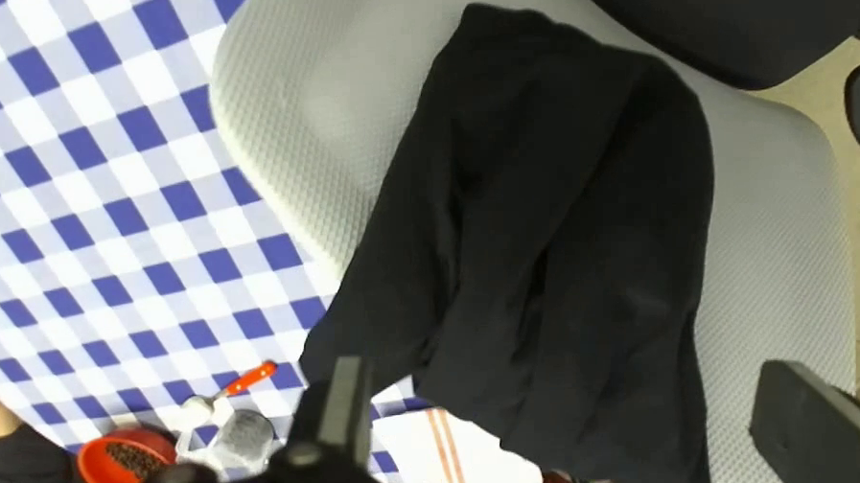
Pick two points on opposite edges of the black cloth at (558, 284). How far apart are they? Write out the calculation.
Actual size: about 21.7 cm
Edge pixels: (501, 437), (645, 55)
Size in pixels = sqrt((645 - 501)^2 + (437 - 55)^2) = 408 px
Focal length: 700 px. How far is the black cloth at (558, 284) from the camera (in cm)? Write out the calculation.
Depth = focal length * actual size / size in pixels = 700 * 21.7 / 408 = 37.2 cm
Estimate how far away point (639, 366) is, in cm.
36.5
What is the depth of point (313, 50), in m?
0.366
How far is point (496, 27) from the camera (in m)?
0.405
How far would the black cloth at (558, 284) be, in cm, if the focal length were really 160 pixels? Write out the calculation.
Depth = focal length * actual size / size in pixels = 160 * 21.7 / 408 = 8.5 cm
